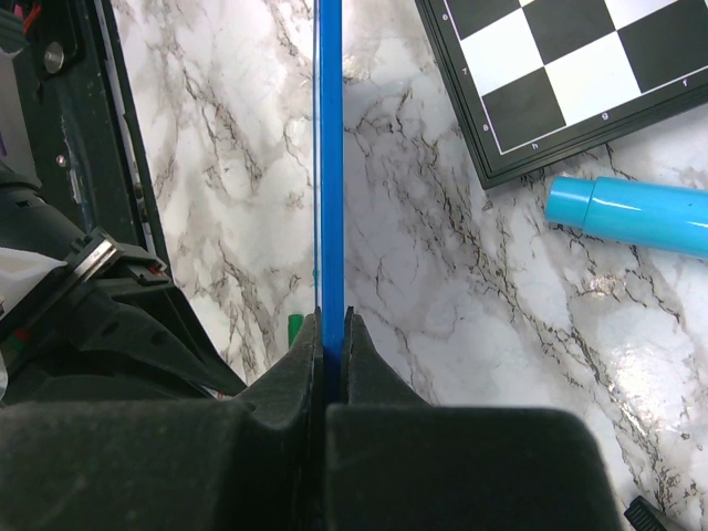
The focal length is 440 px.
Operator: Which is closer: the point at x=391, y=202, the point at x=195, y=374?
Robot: the point at x=195, y=374
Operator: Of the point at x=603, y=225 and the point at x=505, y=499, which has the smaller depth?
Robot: the point at x=505, y=499
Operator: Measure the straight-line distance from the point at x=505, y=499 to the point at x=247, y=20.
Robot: 38.6 cm
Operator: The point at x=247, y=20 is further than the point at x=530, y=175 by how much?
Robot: 8.1 cm
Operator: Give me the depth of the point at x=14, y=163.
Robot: 47.3 cm
